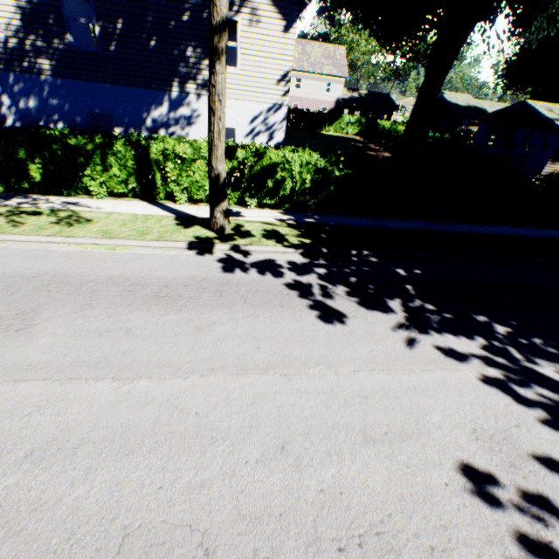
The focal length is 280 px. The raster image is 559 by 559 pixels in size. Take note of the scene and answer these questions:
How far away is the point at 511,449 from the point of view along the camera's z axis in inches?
165

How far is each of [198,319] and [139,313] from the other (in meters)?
1.20

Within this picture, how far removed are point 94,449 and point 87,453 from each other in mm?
78

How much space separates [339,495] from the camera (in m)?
3.46

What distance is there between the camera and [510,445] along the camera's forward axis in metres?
4.23

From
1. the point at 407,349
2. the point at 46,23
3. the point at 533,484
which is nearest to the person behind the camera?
the point at 533,484

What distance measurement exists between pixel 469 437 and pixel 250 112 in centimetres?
1293

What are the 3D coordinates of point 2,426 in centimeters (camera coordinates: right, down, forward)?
(-364, 193, 367)

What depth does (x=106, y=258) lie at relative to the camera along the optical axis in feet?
23.7

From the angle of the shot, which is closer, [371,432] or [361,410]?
[371,432]

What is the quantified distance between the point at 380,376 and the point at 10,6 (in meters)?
16.0

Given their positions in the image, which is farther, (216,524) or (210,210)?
(210,210)

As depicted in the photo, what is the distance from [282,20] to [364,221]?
8052mm

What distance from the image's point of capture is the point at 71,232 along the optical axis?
7.85 meters

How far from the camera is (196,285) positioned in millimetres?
6668

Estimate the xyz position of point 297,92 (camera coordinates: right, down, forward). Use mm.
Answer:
(2963, -31002, 46250)

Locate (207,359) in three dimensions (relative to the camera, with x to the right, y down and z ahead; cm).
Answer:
(-127, 141, 492)

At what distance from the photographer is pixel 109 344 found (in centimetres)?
495

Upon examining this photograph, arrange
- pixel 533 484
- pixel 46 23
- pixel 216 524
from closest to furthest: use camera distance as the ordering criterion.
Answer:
pixel 216 524 → pixel 533 484 → pixel 46 23

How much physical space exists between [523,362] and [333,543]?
5290 millimetres

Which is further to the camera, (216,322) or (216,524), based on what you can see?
(216,322)

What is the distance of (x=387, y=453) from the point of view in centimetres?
393

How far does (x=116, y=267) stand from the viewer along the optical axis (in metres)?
6.90
